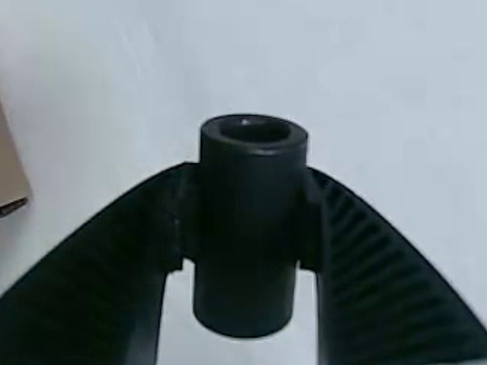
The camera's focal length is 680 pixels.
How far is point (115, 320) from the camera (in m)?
0.091
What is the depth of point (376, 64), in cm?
25.2
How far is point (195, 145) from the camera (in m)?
0.254
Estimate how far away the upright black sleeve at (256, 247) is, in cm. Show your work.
Actual size: about 4.4 cm
Edge pixels: (253, 336), (263, 115)
Size in pixels = sqrt((263 - 253)^2 + (336 - 115)^2) = 221 px
Distance from the camera = focal length * actual size / size in pixels = 680 * 4.4 / 221 = 13.5 cm
